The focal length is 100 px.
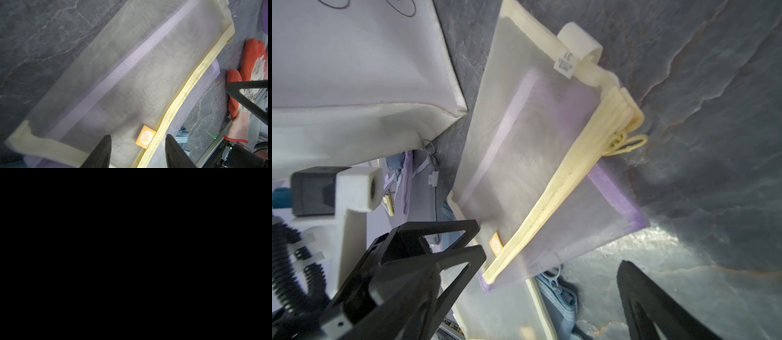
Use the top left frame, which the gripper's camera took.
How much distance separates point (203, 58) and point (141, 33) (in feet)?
0.345

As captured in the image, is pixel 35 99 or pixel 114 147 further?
pixel 114 147

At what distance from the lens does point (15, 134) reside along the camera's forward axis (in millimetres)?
73

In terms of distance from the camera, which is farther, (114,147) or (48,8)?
(114,147)

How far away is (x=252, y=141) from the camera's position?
0.400 metres

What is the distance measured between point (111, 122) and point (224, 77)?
0.764 feet

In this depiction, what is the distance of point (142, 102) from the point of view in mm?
117

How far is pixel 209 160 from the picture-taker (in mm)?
238

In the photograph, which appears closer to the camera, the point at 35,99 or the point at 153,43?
the point at 35,99

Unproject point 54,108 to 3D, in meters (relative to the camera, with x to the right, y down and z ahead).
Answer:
(-0.064, 0.018, 0.083)

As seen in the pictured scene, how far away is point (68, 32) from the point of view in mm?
77

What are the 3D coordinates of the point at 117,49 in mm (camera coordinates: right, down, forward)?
(-15, -30, 94)

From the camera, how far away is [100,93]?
0.315ft

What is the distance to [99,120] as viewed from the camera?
0.101 metres

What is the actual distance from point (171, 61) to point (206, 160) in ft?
0.844

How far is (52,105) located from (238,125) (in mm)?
343

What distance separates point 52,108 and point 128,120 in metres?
0.071

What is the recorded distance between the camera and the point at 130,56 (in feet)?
0.329

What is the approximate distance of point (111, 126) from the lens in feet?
0.355

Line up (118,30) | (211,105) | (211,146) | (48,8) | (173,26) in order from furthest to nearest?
(211,146)
(211,105)
(173,26)
(118,30)
(48,8)

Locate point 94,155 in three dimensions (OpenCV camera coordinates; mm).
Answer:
(-27, 45, 70)

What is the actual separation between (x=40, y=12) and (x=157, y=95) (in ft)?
0.398

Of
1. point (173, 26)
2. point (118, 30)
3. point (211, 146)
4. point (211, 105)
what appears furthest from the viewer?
point (211, 146)
